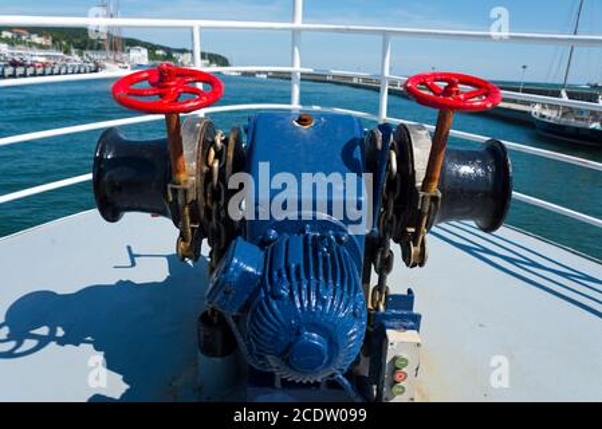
- the blue motor housing depth from viewpoint: 1.7 m
- the blue motor housing_width: 0.3 m
- the red handwheel at [168, 90] len: 0.3 m
- distance the red handwheel at [168, 90] to the blue motor housing at [299, 255]: 0.6 m
